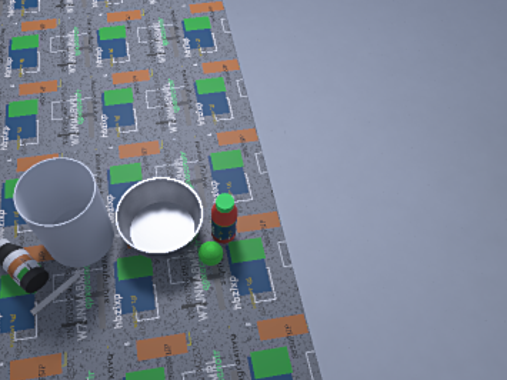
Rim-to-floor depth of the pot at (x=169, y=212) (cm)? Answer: 5.8 centimetres
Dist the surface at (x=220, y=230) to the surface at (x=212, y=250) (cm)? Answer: 3.8 centimetres
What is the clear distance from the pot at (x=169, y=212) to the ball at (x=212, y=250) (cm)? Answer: 1.5 centimetres
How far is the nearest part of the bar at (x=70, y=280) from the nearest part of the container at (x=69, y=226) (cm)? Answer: 1.1 centimetres
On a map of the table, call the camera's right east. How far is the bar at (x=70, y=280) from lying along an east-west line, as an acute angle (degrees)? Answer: 48°
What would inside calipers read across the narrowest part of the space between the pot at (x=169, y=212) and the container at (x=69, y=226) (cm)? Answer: 1.4 centimetres
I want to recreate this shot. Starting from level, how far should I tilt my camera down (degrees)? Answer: 57°
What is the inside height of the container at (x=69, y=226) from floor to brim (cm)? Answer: 15.3 centimetres
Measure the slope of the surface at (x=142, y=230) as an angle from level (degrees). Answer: 0°
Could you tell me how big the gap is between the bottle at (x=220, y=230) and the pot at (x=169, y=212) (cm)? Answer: 1.4 centimetres
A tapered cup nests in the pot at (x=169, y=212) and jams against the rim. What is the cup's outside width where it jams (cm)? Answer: 14.5 centimetres
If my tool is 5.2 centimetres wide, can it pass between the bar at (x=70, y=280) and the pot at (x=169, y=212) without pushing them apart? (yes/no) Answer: yes
